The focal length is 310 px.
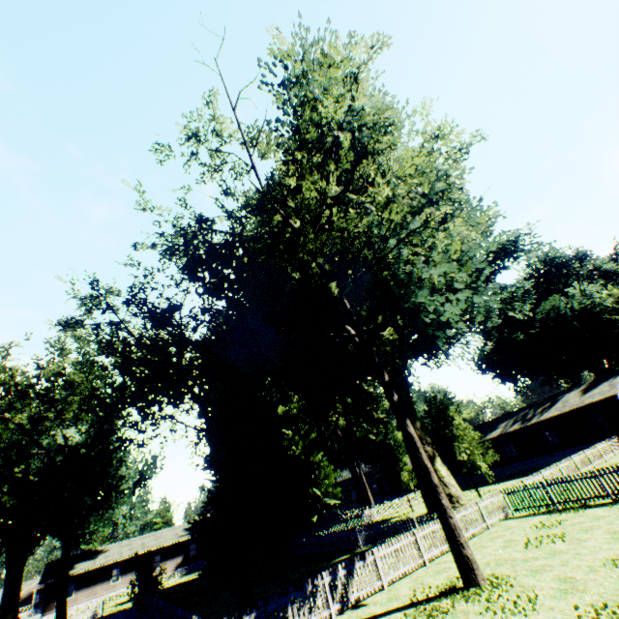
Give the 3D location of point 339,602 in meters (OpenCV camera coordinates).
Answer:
(1.10, 10.59, 11.20)

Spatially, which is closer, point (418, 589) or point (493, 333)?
point (418, 589)

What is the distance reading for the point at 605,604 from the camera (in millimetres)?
6602

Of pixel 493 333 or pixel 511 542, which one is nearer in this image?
pixel 511 542

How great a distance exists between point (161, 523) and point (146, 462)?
26.2m

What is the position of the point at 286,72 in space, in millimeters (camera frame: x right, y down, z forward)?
(-1884, -19683, 25656)

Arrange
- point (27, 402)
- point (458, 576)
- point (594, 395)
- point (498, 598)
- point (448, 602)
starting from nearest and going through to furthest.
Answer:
point (498, 598)
point (448, 602)
point (458, 576)
point (27, 402)
point (594, 395)

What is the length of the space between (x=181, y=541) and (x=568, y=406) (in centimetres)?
5518

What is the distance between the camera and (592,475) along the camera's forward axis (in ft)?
48.1

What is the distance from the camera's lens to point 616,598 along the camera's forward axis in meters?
6.78

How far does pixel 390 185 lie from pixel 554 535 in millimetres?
15452

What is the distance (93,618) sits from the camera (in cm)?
3086

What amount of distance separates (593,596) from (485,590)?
2972 millimetres

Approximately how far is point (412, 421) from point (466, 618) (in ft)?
63.6

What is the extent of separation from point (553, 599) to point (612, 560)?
253 cm

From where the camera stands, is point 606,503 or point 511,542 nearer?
point 511,542

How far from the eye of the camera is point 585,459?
24.1 meters

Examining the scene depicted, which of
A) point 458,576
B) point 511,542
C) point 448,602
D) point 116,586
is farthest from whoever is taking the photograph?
point 116,586

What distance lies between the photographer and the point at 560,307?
42531mm

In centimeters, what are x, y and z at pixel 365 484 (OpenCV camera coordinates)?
(910, 2856, 5062)

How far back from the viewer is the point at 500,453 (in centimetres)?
3853

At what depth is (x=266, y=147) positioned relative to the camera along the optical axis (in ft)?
40.9

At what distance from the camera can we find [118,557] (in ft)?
139
